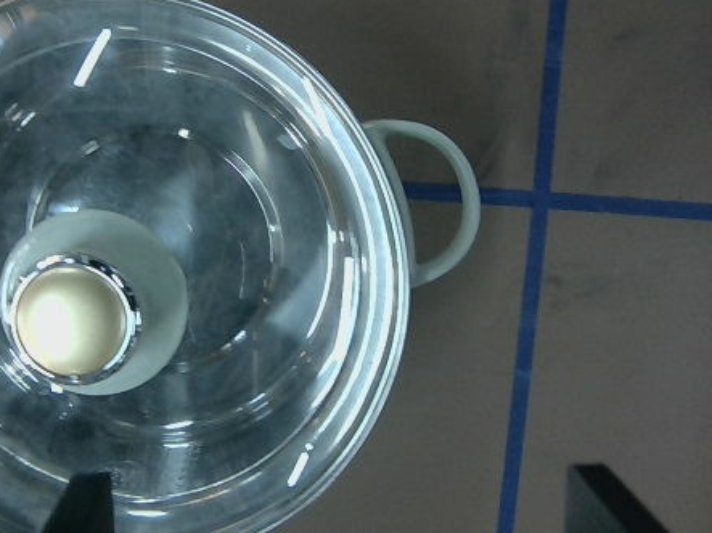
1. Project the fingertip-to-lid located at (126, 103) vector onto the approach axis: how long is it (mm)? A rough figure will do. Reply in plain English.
192 mm forward.
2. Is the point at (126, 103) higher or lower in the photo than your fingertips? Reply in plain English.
In the photo, the point at (126, 103) appears higher than the fingertips.
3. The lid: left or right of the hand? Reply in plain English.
Left, as far as I can tell.
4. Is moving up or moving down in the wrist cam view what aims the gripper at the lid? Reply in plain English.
It has to go up to point at the lid.
